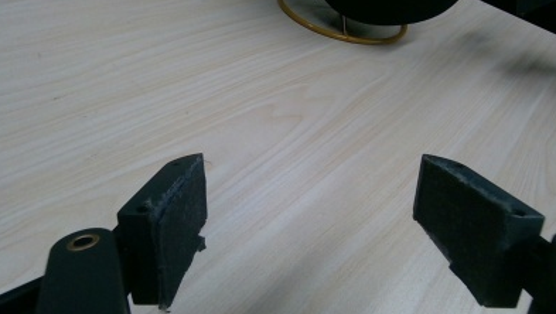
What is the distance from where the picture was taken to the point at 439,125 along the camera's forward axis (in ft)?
0.835

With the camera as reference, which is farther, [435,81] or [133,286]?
[435,81]

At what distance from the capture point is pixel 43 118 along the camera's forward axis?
193 mm

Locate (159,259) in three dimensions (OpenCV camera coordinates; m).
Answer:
(-0.026, 0.023, 0.068)

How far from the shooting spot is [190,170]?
0.285 feet

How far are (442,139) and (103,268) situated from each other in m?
0.250

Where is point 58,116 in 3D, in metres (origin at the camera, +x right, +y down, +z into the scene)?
(-0.139, -0.026, 0.195)

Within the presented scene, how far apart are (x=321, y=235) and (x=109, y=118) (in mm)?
155

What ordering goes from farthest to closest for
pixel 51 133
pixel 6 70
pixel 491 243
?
pixel 6 70, pixel 51 133, pixel 491 243

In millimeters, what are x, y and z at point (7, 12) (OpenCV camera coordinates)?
(-226, -121, 257)

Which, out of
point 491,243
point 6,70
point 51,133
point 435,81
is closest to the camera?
point 491,243

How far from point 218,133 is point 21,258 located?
0.119 meters

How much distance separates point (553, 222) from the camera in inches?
7.95

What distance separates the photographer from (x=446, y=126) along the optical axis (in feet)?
0.836

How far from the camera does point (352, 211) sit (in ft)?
0.603

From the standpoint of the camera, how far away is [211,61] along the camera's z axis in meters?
0.261

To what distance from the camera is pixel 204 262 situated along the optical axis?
15.1 centimetres

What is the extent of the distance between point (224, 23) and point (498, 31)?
1.247ft

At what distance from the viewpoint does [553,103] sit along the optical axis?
31.1 cm

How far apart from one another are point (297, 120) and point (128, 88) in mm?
126

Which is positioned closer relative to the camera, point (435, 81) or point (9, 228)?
point (9, 228)

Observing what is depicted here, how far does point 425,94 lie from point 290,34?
0.476 ft

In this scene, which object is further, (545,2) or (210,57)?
(545,2)
